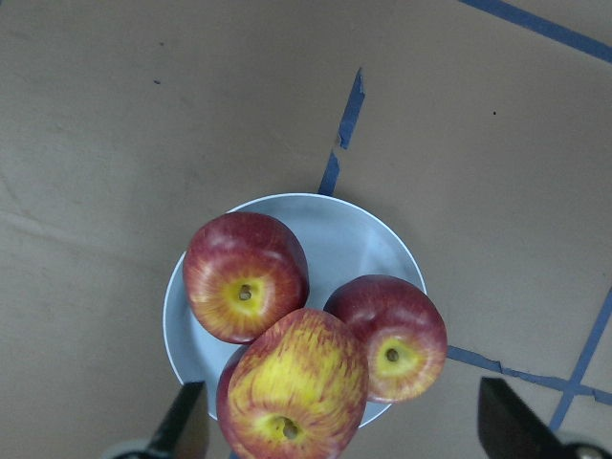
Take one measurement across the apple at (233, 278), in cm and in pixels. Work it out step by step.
Actual size: about 7.2 cm
Edges: (191, 308), (295, 236)
Size in the image = sqrt((295 - 191)^2 + (308 - 236)^2) = 126 px
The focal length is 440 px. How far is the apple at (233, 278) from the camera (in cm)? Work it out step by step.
Distance = focal length * actual size / size in the image = 440 * 7.2 / 126 = 25.1 cm
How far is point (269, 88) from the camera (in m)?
0.293
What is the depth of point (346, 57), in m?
0.293
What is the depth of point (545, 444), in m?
0.109
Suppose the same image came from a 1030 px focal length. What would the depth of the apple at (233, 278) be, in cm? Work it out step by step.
Distance = focal length * actual size / size in the image = 1030 * 7.2 / 126 = 58.9 cm
